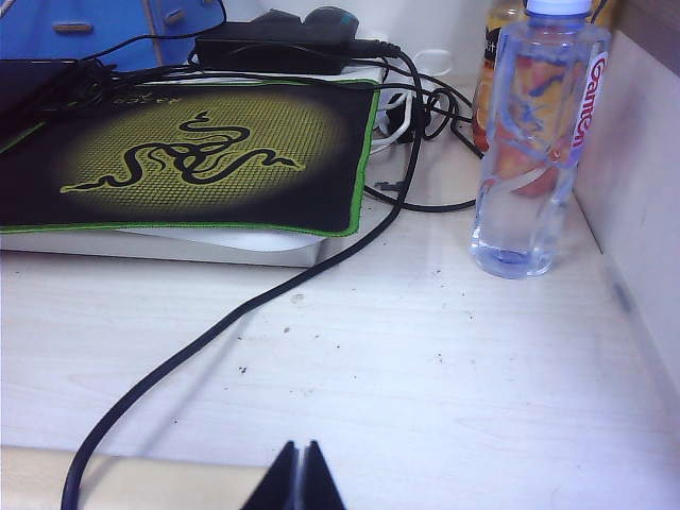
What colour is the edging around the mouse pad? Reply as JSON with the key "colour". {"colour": "green"}
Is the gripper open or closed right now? Closed, or nearly so
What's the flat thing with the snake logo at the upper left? A Razer mouse pad
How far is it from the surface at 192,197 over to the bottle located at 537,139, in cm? 21.1 centimetres
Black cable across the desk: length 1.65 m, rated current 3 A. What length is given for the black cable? 1.65 m
